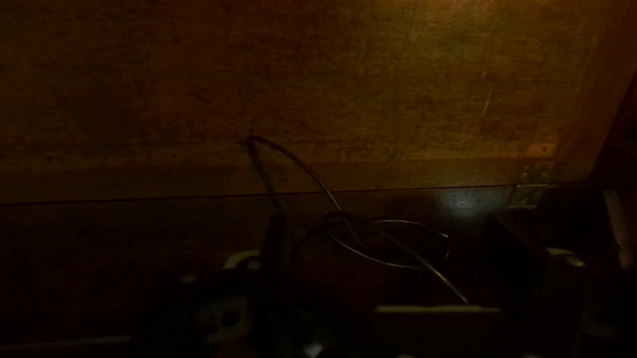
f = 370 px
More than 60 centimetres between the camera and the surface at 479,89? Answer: no
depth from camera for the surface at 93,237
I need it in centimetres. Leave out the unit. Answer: 41.7
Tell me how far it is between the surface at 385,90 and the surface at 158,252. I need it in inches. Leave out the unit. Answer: 12.7
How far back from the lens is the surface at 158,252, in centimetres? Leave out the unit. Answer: 43.8
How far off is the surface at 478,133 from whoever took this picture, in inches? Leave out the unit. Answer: 16.3
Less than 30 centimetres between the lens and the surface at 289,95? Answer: no
